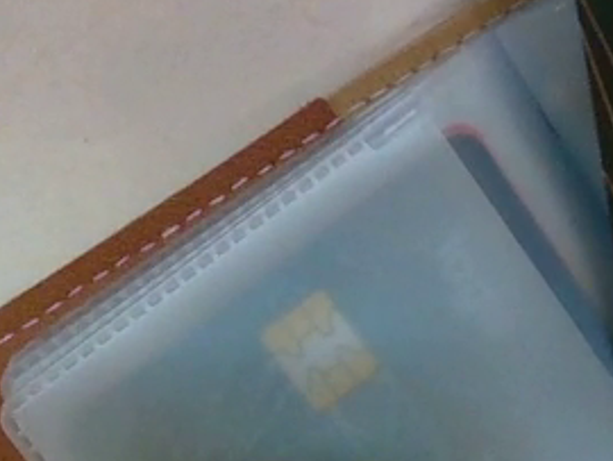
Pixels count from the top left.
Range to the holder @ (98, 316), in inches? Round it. It's roughly 4 inches from the lens.
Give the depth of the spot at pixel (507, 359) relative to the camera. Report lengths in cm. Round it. Approximately 10 centimetres.
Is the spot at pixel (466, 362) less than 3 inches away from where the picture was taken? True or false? False
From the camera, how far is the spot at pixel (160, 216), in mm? 100 millimetres.
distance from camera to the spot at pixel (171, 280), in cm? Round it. Its depth is about 10 centimetres.
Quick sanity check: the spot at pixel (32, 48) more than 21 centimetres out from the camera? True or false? False
